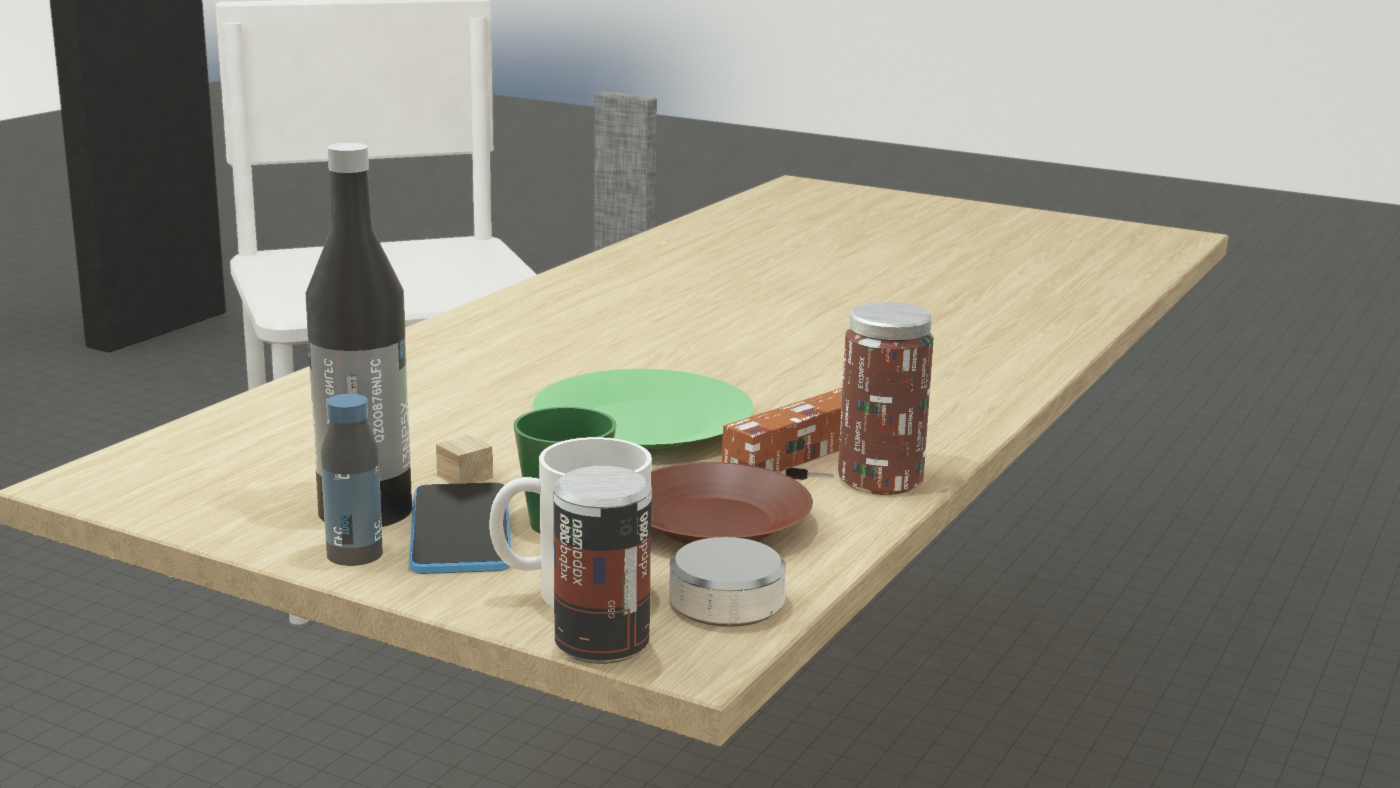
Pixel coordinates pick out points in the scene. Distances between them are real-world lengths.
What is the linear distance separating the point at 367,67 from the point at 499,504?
1589mm

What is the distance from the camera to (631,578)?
1.128 meters

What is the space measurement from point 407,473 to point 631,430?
0.263 metres

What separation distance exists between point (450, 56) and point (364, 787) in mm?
1186

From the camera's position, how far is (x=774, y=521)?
1.363m

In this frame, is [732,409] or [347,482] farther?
[732,409]

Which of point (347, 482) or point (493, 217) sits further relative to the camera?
point (493, 217)

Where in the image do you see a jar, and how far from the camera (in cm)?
(885, 397), 140.0 cm

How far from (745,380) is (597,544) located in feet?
2.030

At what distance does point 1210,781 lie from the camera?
6.981 ft

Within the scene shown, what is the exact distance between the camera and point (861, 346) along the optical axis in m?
1.396

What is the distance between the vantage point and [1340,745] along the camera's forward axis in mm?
2217

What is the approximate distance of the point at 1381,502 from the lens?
118.08 inches

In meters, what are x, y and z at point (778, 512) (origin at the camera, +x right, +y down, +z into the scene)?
(0.064, 0.097, 1.376)

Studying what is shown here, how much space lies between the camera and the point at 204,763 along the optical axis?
2115 millimetres

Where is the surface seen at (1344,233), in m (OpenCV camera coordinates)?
(1.876, -0.467, 4.900)

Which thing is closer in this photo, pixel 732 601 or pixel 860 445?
pixel 732 601

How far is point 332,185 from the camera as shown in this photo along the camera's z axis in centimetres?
128.1
